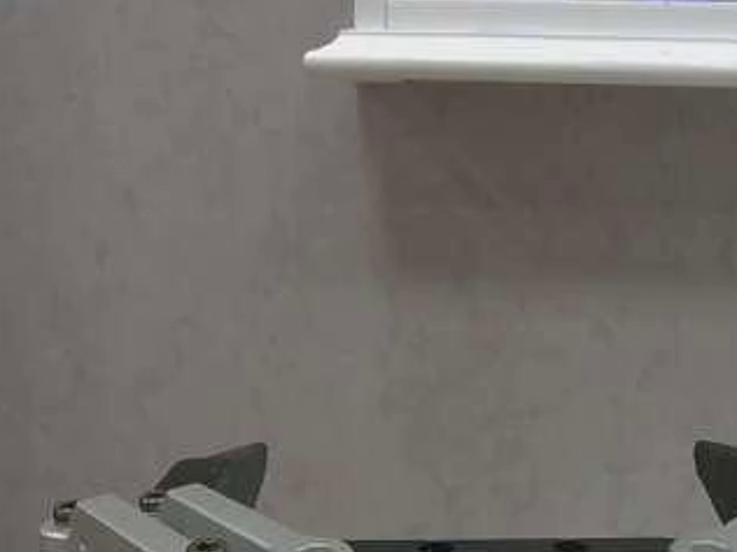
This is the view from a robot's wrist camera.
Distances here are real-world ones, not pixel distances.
### Tell me the distance between point 378,385 and point 358,10. Tell me briefly.
Close to 251 mm.

### Estimate the camera's range to point 626,189. Answer in a sentence.
Point 626,189 sits about 556 mm away.

### Point 378,385 — depth? Answer in a sentence.
Its depth is about 612 mm.

### Checking: how far is point 180,329 from my camera right now? Tell me briefly.
Depth: 635 mm.

### Report the point-to-point distance between point 432,418 and point 134,105. Tell me briefly.
Looks like 284 mm.

### I'm wondering how far point 626,189 is from point 584,511. Tell me briefly.
Close to 213 mm.

